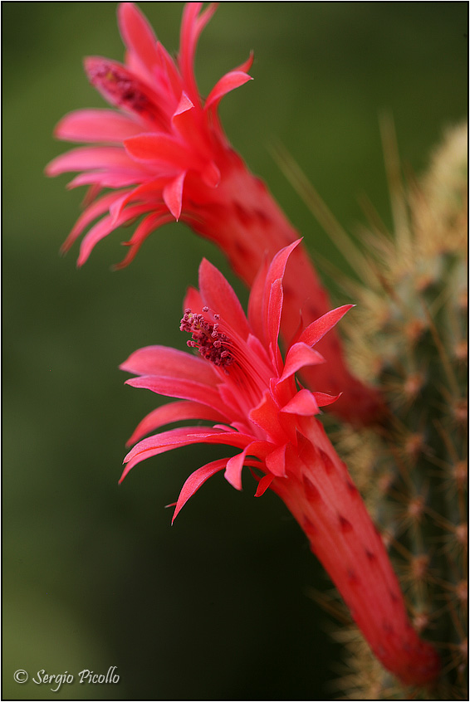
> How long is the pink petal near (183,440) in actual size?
1.6 cm end to end.
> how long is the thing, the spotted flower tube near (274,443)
It's about 6.0 cm long.
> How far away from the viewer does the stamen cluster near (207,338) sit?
Estimated at 12.8 cm.
